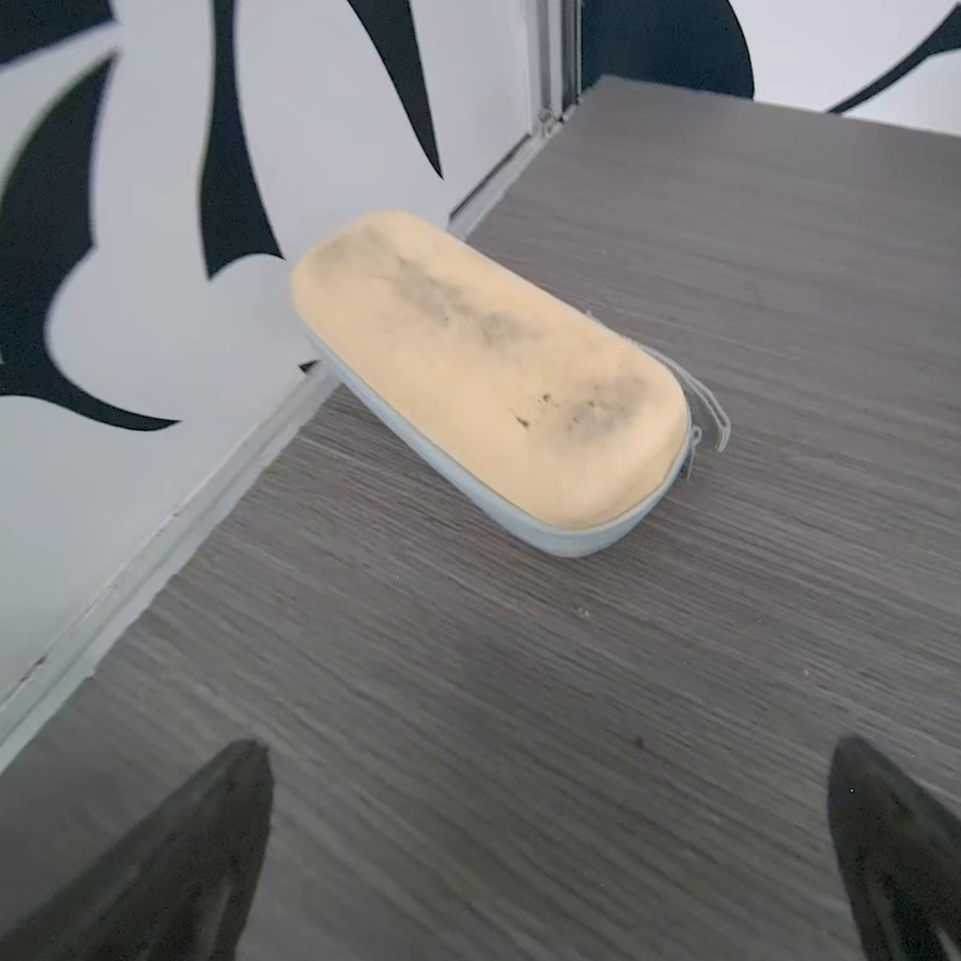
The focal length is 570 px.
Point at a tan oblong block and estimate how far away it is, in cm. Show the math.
Pixel: (489, 393)
Opposite edges: (425, 461), (557, 299)
Size in the image = √((557 − 425)² + (461 − 299)²) = 209 px
Actual size ≈ 7.6 cm
Depth = focal length × actual size ÷ size in the image = 570 × 7.6 ÷ 209 = 20.7 cm
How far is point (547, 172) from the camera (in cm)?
38.5
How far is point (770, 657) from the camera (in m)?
0.183
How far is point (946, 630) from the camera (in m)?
0.185
